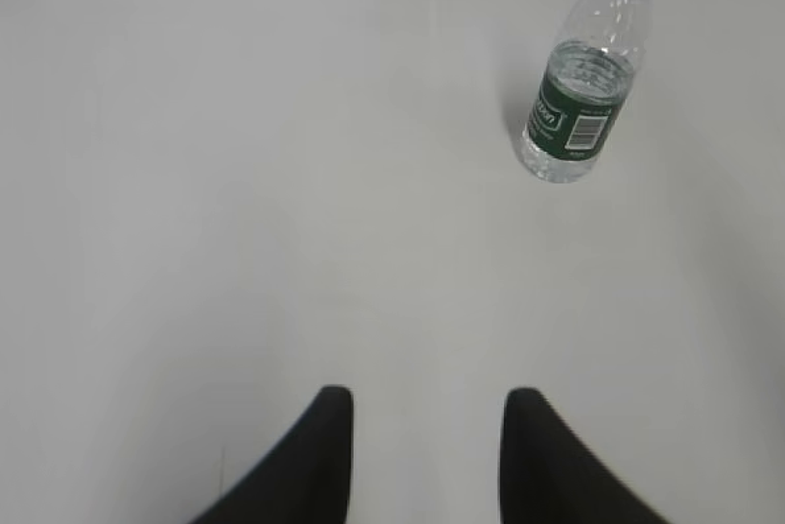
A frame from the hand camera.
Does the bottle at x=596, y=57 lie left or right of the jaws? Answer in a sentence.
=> The bottle at x=596, y=57 lies to the gripper's right.
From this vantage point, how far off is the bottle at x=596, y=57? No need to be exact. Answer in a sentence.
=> The depth of the bottle at x=596, y=57 is 41cm.
